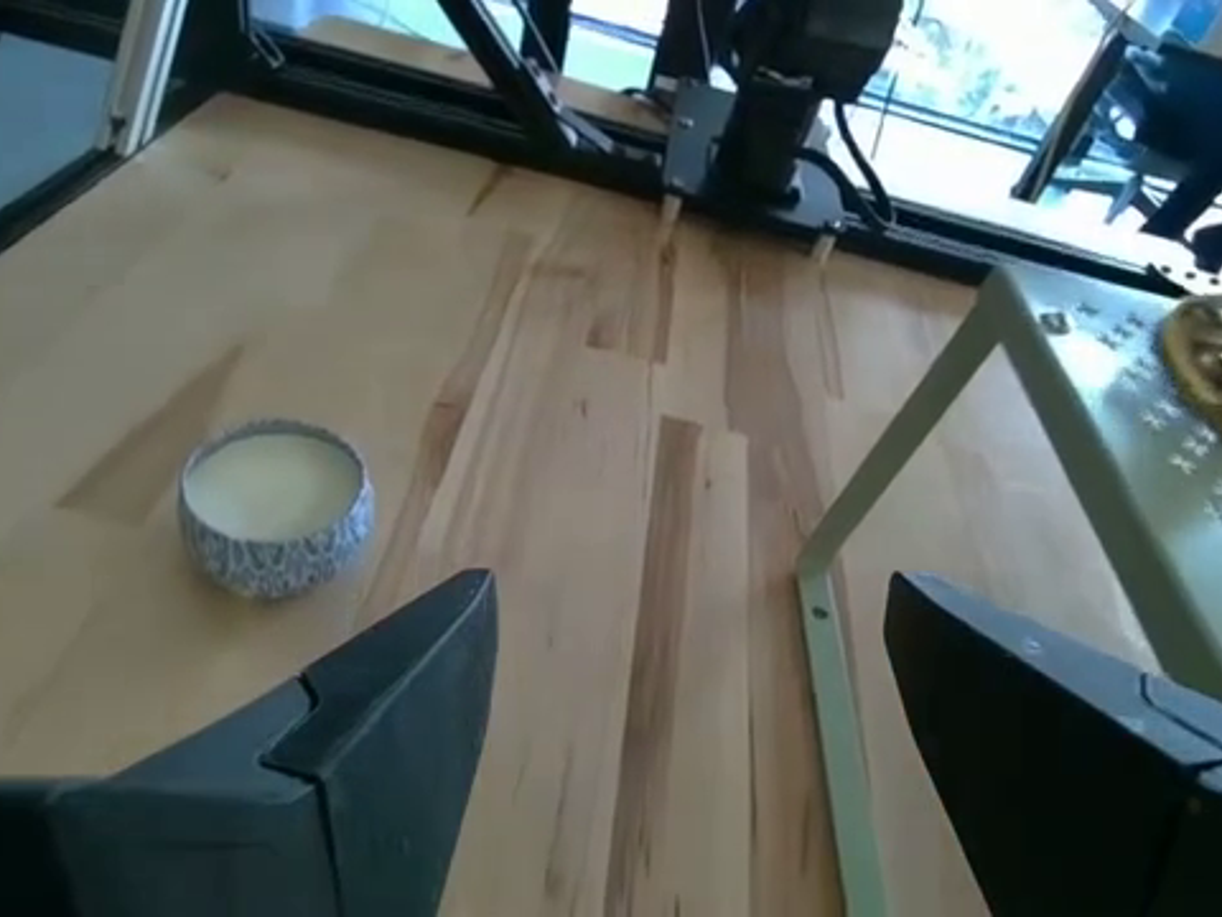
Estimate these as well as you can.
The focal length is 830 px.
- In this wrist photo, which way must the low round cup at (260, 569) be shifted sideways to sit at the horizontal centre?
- Right.
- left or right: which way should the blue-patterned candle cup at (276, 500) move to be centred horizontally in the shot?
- Right.
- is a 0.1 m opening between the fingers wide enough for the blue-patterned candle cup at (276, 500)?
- Yep.
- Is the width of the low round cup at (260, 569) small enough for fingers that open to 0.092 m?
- Yep.
